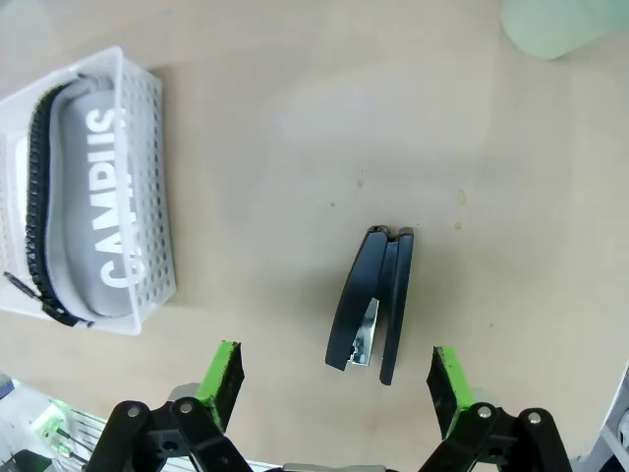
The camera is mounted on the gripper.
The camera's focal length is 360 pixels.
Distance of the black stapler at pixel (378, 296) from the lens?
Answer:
24.8 cm
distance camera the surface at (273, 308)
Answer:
29.3 cm
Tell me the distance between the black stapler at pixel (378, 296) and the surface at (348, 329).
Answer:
3.4 cm
